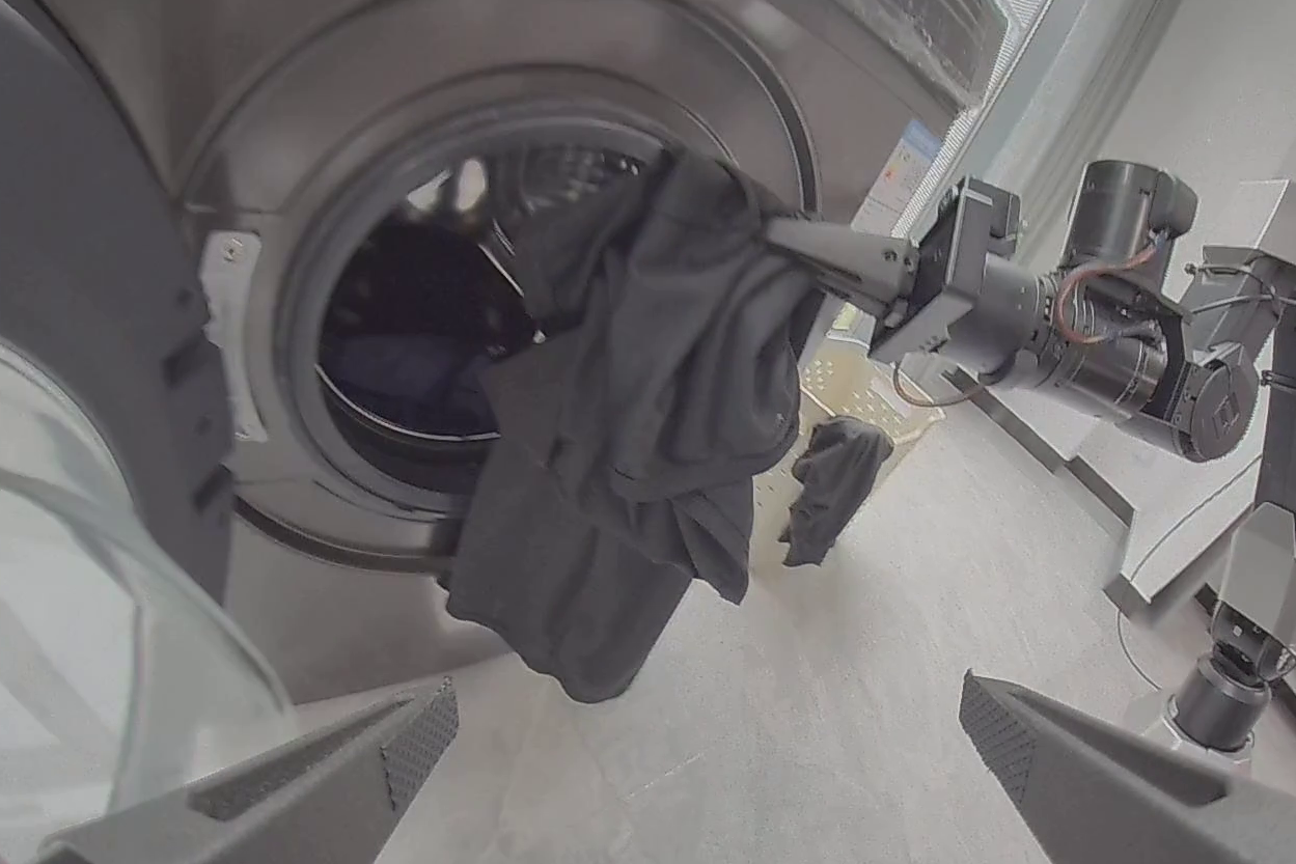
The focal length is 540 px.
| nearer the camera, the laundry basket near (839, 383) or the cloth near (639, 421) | the cloth |
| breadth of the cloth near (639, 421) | 15.4 cm |
